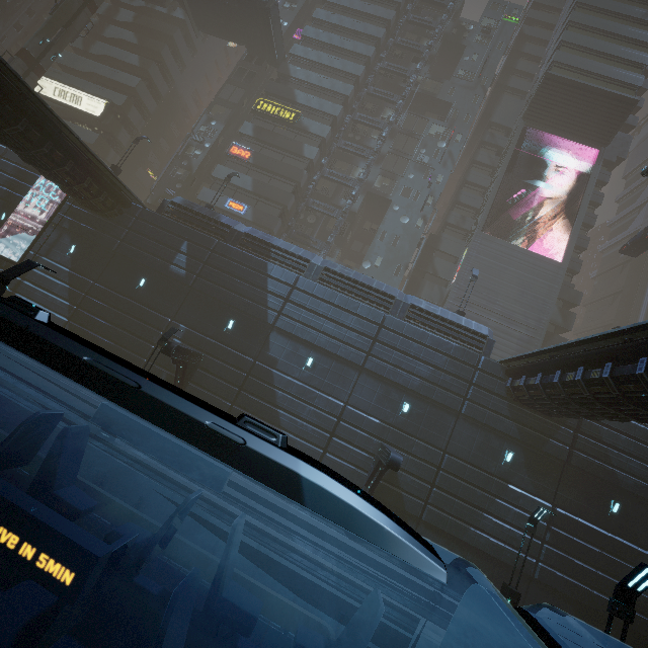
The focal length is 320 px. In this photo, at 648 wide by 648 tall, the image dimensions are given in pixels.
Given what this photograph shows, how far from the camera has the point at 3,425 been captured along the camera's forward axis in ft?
31.1

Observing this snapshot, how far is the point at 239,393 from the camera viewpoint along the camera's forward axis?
1903cm

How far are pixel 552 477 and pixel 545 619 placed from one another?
21.7ft

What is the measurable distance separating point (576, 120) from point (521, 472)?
37.7m

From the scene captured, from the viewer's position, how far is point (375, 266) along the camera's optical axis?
112 ft

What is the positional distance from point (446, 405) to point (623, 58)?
1698 inches

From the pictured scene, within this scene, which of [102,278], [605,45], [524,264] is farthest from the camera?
[605,45]

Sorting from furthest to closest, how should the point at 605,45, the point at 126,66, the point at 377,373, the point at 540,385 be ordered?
1. the point at 126,66
2. the point at 605,45
3. the point at 377,373
4. the point at 540,385

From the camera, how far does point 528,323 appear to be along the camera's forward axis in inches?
1201

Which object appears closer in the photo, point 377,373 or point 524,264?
point 377,373

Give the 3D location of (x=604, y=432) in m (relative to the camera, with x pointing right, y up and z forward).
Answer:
(15.37, -5.95, 17.72)

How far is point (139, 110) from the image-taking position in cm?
4209

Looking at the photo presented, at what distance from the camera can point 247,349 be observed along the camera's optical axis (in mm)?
19797

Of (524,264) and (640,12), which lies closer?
(524,264)

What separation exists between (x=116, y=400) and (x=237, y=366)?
1702cm

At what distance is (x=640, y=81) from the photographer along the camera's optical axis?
108 feet

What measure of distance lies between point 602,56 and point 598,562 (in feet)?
152

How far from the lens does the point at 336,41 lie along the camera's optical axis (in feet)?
124

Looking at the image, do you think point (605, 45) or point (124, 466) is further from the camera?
point (605, 45)

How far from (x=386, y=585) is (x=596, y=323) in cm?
6030

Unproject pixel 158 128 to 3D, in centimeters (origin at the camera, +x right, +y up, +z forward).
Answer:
(-2312, 2736, 4525)

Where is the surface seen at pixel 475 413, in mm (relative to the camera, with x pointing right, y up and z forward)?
(8512, -5039, 18219)

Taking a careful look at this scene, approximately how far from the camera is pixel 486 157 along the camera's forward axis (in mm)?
38375
